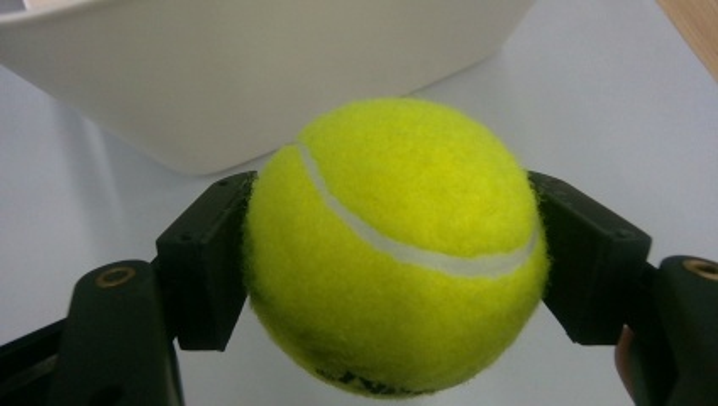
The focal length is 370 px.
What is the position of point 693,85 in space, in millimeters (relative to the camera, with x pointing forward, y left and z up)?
(253, -233, 82)

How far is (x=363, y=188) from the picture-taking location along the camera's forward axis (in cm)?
7.0

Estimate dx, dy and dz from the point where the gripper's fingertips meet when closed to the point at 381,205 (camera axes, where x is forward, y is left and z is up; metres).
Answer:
(-0.044, 0.005, 0.008)

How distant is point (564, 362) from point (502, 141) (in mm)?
138

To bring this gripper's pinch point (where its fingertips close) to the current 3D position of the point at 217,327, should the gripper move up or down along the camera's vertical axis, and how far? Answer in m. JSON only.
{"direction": "down", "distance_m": 0.017}

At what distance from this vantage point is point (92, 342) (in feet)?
0.18

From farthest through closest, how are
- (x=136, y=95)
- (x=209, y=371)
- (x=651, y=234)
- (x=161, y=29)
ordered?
(x=651, y=234), (x=209, y=371), (x=136, y=95), (x=161, y=29)

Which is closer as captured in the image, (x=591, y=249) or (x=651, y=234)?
(x=591, y=249)

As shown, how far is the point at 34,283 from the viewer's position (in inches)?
8.33

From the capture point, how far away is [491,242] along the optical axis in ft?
0.23

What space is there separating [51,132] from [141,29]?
0.590ft

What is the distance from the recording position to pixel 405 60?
0.20 m

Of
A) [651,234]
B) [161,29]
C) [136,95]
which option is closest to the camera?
[161,29]

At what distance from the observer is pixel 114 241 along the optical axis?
0.22 meters

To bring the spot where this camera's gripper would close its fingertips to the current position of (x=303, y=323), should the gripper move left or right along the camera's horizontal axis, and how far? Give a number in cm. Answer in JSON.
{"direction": "left", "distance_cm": 1.9}

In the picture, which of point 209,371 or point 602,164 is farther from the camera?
point 602,164

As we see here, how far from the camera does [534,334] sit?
8.32 inches

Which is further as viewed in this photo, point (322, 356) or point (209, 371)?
point (209, 371)

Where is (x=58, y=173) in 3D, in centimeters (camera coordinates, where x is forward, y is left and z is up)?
(22.7, 18.7, 1.9)

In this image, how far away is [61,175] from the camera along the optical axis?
0.746 feet

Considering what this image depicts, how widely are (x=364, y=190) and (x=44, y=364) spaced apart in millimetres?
63

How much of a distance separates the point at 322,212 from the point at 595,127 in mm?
246

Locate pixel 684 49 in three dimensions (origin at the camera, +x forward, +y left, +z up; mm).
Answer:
(260, -233, 110)

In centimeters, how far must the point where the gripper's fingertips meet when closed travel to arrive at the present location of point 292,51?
8.6

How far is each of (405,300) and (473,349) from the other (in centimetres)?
1.7

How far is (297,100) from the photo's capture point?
0.18 meters

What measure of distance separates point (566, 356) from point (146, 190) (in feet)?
0.88
